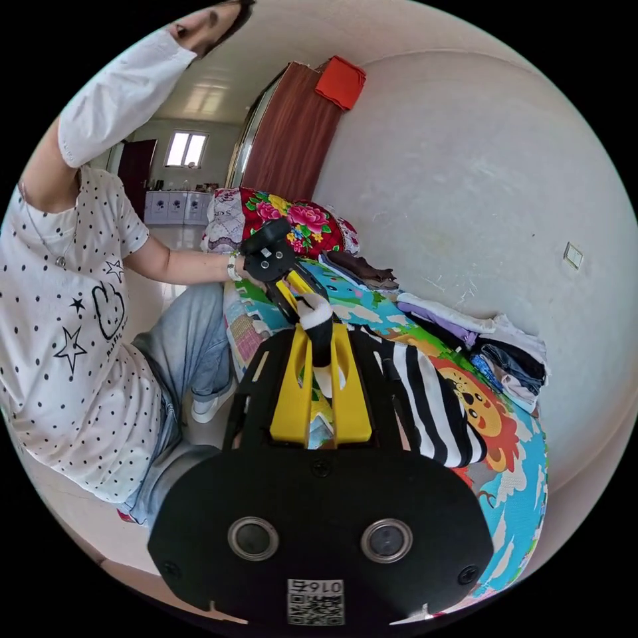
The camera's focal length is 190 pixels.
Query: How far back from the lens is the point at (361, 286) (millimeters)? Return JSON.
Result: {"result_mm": 884}
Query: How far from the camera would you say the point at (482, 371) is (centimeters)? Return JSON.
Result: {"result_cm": 53.4}
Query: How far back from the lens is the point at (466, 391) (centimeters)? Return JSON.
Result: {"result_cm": 41.3}
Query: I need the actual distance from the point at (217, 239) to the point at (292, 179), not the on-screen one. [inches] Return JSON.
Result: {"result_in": 45.4}
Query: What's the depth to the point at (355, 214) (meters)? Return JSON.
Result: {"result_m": 1.308}
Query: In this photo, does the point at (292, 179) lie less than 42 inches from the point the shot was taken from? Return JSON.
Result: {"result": false}
